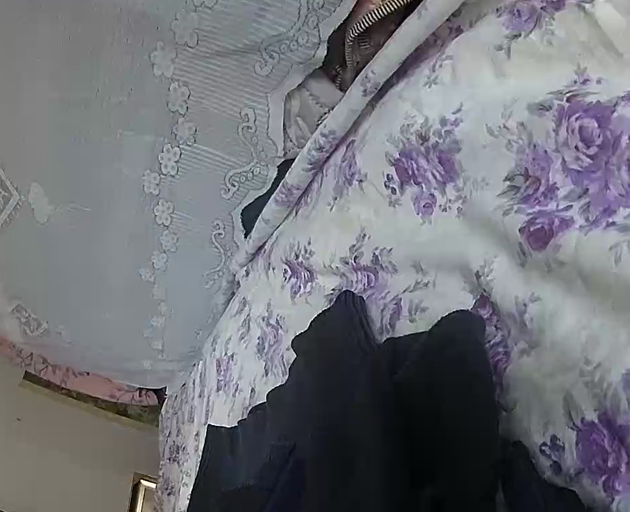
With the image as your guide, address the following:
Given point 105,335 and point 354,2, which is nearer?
point 354,2

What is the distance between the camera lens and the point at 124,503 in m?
1.495

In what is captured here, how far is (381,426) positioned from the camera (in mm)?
130

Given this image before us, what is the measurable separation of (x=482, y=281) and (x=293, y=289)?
21.0 cm

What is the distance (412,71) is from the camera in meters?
0.203

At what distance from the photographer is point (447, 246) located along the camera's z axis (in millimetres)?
175

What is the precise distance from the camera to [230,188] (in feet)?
1.960

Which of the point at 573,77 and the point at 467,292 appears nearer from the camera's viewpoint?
the point at 573,77

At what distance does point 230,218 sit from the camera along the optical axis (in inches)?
25.32

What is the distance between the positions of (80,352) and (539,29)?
1236mm

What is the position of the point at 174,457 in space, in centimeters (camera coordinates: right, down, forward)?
(-38.9, 48.9, 93.8)

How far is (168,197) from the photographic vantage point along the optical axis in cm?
62.5

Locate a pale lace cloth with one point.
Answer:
[87, 110]

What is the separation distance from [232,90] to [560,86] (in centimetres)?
40.6

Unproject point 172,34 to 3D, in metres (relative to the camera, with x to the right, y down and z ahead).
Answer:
(-0.171, -0.253, 0.401)

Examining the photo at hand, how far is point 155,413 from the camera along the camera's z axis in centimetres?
178.2

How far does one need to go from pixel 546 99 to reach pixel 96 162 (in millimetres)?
636

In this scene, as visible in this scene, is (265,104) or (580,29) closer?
(580,29)
